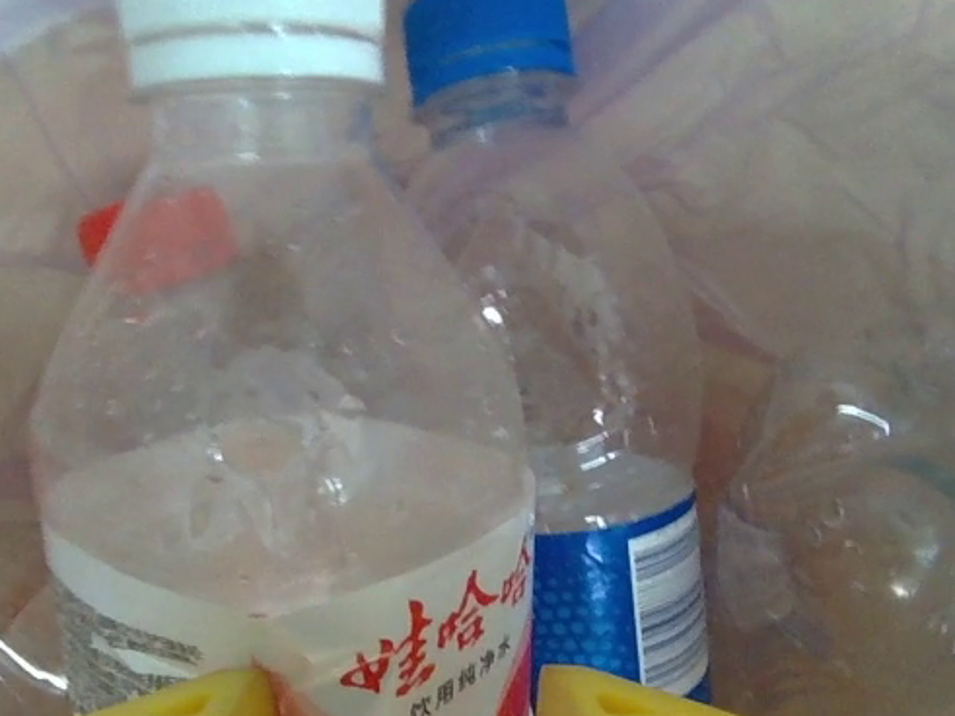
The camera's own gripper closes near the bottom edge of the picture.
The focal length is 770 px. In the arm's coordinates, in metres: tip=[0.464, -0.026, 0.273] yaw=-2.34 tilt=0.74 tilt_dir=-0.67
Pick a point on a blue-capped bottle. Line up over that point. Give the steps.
Blue-capped bottle: at (574, 345)
Where the gripper would land: (399, 710)
Offset right in the image ~ 0.029 m
Offset up in the image ~ 0.060 m
Image right, in the arm's axes = (cos(yaw), sin(yaw)) = (cos(-2.34), sin(-2.34)) = (-0.696, -0.718)
Image up, in the arm's axes = (-sin(yaw), cos(yaw)) = (0.718, -0.696)
Move = offset right * image right + offset up * image up = 0.029 * (-0.696, -0.718) + 0.060 * (0.718, -0.696) = (0.023, -0.063) m
New position = tip + move = (0.464, -0.026) + (0.023, -0.063) = (0.487, -0.089) m
Length of the move = sqrt(0.023**2 + (-0.063)**2) = 0.067 m
Lined up already (within 0.02 m)? 0.067 >= 0.02, so no
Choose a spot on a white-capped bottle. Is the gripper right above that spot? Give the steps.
White-capped bottle: at (282, 442)
Where the gripper would land: (399, 710)
Offset right in the image ~ -0.012 m
Offset up in the image ~ 0.029 m
Image right, in the arm's axes = (cos(yaw), sin(yaw)) = (cos(-2.34), sin(-2.34)) = (-0.696, -0.718)
Image up, in the arm's axes = (-sin(yaw), cos(yaw)) = (0.718, -0.696)
Move = offset right * image right + offset up * image up = -0.012 * (-0.696, -0.718) + 0.029 * (0.718, -0.696) = (0.029, -0.012) m
New position = tip + move = (0.464, -0.026) + (0.029, -0.012) = (0.493, -0.038) m
Length of the move = sqrt(0.029**2 + (-0.012)**2) = 0.031 m
Lined up (within 0.02 m)? 0.031 >= 0.02, so no
